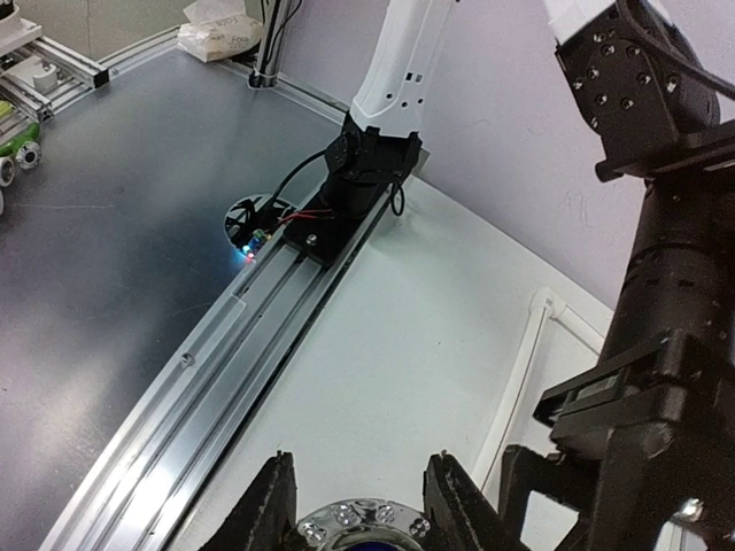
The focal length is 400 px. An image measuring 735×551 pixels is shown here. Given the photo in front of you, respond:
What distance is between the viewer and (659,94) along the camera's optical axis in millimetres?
126

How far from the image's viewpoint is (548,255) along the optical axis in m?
0.671

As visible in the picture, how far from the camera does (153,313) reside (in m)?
0.375

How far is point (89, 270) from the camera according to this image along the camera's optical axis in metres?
0.371

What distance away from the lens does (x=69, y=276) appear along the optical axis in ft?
1.177

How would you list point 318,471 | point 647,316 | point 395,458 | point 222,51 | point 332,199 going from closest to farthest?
point 647,316, point 318,471, point 395,458, point 332,199, point 222,51

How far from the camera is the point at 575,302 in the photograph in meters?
0.614

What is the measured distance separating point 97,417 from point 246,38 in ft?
2.074

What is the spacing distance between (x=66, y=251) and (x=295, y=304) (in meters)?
0.281

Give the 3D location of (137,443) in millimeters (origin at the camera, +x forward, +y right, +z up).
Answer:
(299, -202, -152)

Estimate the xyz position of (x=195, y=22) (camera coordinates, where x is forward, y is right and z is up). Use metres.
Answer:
(0.567, -0.293, 0.455)

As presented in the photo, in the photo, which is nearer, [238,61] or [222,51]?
[222,51]

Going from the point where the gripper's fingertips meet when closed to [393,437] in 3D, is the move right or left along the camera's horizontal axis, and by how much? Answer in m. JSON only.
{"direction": "right", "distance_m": 0.033}

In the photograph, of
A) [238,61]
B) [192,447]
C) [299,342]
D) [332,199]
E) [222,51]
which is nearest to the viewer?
[192,447]

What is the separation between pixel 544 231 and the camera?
0.642 metres

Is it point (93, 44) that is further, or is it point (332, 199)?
point (93, 44)

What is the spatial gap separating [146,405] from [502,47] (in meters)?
0.608

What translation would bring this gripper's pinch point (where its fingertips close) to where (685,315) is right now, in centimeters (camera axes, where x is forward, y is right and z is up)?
(1.1, 11.1, 3.8)

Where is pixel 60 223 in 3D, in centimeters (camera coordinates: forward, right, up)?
(38.4, -36.3, 6.4)

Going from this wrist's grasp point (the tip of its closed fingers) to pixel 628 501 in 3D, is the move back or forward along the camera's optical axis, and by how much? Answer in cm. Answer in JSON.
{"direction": "back", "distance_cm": 1.8}

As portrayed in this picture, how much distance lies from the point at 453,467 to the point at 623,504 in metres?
0.051

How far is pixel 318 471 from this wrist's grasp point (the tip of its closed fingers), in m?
0.293

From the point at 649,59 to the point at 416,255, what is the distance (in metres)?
0.429

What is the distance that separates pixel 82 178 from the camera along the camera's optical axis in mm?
426

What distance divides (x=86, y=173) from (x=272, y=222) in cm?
27.0

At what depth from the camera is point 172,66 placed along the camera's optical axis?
61.0cm

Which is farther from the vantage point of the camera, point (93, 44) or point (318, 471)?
point (93, 44)
